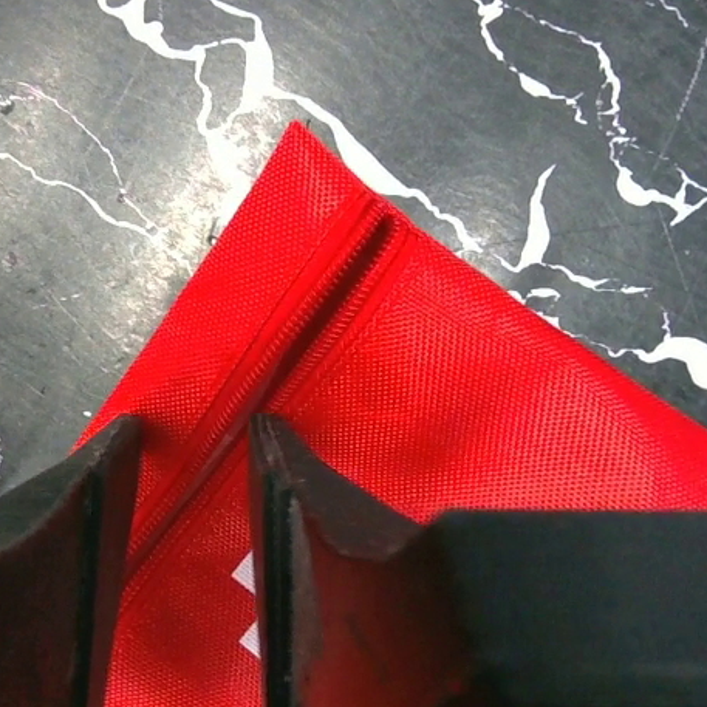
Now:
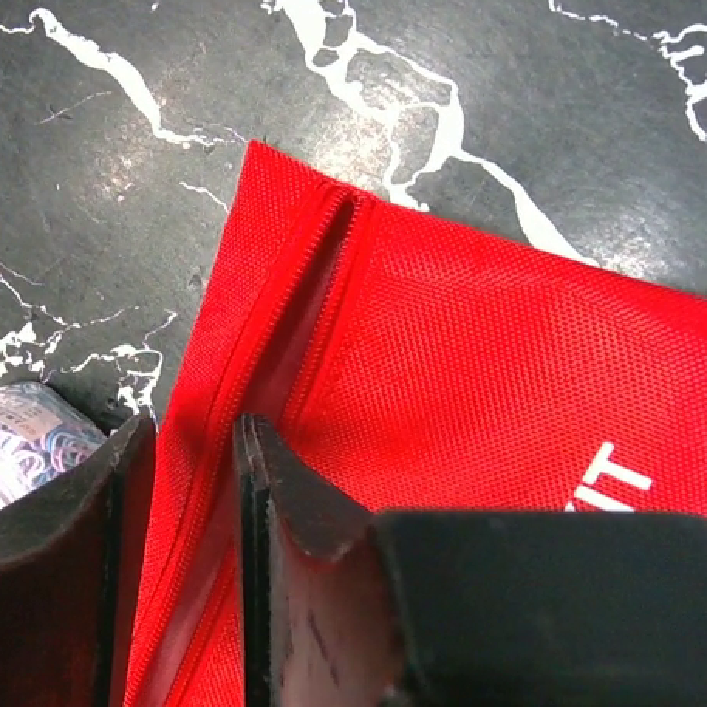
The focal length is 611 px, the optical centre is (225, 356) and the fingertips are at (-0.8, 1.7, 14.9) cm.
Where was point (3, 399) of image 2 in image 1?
out of view
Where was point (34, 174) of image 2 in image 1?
out of view
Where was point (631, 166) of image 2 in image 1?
[440, 90]
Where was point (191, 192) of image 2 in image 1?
out of view
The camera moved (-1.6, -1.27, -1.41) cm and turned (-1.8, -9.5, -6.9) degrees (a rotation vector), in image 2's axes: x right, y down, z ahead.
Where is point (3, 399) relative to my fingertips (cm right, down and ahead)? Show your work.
In image 1: out of view, so can't triangulate
Depth by eye ~ 17.0 cm
Right of the camera = (x - centre x) * depth / focal length = (3 - 225) * 17.0 / 611 = -6.2 cm
Down from the camera = (y - centre y) * depth / focal length = (399 - 356) * 17.0 / 611 = 1.2 cm
Offset = (right, down, depth) - fingertips = (-6.2, 1.2, 17.0) - (-0.8, 1.7, 14.9) = (-5.4, -0.5, 2.1) cm
Would the fingertips close on that exact spot? no
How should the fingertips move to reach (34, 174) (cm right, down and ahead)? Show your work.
In image 1: out of view, so can't triangulate
Depth by eye ~ 17.7 cm
Right of the camera = (x - centre x) * depth / focal length = (34 - 225) * 17.7 / 611 = -5.5 cm
Down from the camera = (y - centre y) * depth / focal length = (174 - 356) * 17.7 / 611 = -5.3 cm
Offset = (right, down, depth) - fingertips = (-5.5, -5.3, 17.7) - (-0.8, 1.7, 14.9) = (-4.7, -7.0, 2.8) cm
Would the fingertips close on that exact spot? no
